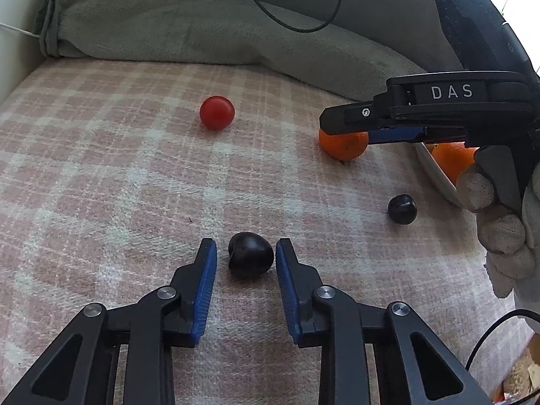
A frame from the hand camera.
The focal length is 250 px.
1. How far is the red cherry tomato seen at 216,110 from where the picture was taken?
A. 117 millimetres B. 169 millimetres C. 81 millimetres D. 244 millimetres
B.
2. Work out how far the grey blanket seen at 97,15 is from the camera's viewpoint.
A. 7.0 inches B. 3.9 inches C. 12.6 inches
A.
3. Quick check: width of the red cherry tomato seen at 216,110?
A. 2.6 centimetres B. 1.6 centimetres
A.
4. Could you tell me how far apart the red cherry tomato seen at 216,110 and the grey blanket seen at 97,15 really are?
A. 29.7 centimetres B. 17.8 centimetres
B.
